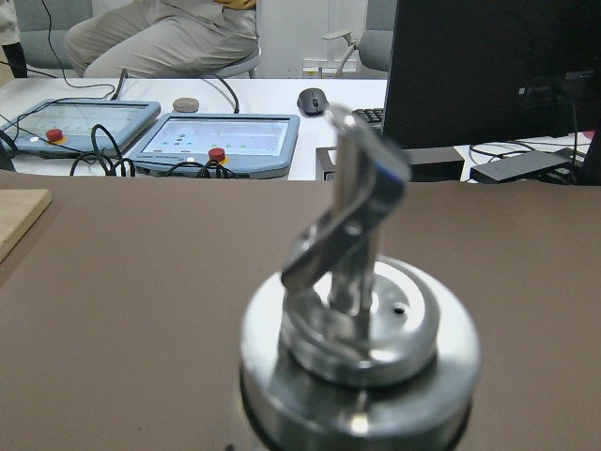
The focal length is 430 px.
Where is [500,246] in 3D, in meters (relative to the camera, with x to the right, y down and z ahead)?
(0.211, 0.024, 0.463)

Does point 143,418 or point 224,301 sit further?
point 224,301

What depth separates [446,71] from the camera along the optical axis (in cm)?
51.7

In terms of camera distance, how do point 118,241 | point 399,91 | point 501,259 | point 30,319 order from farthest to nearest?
1. point 399,91
2. point 118,241
3. point 501,259
4. point 30,319

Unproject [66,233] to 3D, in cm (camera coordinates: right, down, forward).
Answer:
(-26.6, 1.1, 49.1)

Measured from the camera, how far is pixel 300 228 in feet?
1.612

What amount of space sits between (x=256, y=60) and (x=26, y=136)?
849 mm

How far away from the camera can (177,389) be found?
0.334 m

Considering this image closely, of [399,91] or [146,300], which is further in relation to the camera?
[399,91]

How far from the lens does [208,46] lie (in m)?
1.317

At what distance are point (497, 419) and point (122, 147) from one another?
2.516 ft

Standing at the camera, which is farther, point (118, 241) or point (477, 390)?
point (118, 241)

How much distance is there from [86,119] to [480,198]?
794 millimetres

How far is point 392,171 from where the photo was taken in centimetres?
13.6

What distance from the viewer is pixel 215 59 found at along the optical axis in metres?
1.349

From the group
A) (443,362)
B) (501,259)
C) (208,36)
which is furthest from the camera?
(208,36)

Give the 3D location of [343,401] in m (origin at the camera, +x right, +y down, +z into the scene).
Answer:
(0.015, 0.066, 0.161)

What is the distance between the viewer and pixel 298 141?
87.2 centimetres

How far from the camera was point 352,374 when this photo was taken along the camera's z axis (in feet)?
0.524

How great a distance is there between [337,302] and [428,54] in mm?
420

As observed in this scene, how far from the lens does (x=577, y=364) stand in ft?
1.137

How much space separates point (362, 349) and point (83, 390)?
270 mm

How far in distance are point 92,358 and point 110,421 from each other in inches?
2.51
